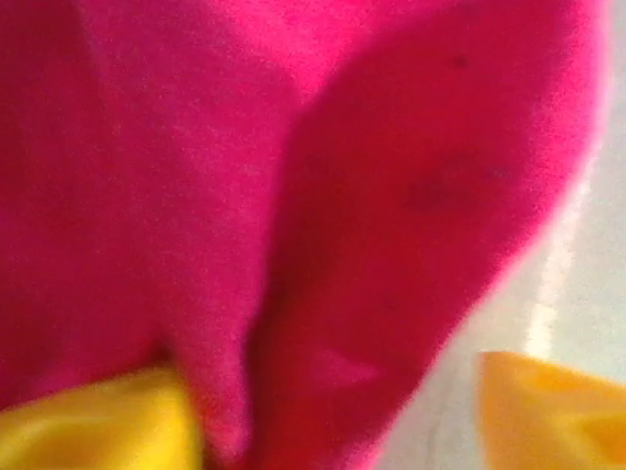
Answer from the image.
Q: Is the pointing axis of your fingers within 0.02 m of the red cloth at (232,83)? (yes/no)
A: no
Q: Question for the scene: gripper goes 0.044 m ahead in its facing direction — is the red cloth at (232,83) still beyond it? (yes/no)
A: no
